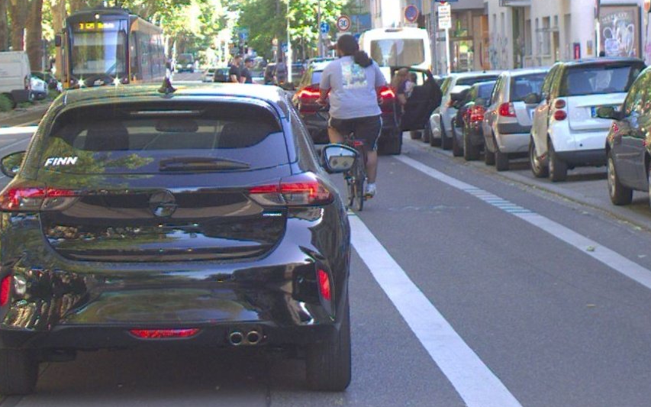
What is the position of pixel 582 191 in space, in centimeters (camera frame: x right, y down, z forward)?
(306, -15, 3127)

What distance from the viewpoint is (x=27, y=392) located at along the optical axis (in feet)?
38.4

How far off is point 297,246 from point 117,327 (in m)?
0.97

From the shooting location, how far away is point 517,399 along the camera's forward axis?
12.4 m

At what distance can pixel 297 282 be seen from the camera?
447 inches

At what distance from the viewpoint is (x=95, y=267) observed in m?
11.5

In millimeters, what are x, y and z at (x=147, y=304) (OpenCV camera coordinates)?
(-770, 433, 11323)

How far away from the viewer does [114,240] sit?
11.4 metres

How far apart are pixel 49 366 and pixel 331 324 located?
53.3 inches

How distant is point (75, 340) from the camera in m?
11.4

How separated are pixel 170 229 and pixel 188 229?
0.39 feet

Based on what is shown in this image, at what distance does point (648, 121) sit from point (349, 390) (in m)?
15.5

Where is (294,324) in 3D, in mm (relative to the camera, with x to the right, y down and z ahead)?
(-133, 523, 11472)

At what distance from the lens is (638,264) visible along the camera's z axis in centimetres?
2081

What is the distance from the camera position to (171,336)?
11.3 meters

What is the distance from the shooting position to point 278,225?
1151 cm
